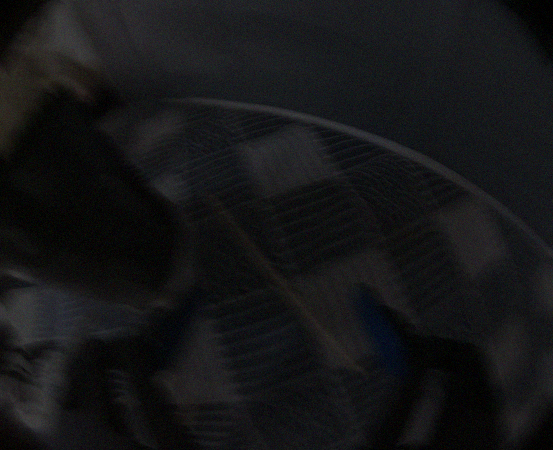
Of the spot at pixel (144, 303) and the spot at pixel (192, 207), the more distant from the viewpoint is the spot at pixel (192, 207).
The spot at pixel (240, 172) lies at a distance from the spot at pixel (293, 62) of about 125 mm.
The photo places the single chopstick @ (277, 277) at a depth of 157 mm.
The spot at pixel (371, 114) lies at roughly 172 mm from the camera.
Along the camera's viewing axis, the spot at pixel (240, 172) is 201 mm out.
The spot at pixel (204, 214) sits 188 mm from the camera.
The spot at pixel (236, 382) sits 130 mm from the camera.
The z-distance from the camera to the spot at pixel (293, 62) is 157 mm.
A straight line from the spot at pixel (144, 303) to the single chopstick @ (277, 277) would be 109 mm long.
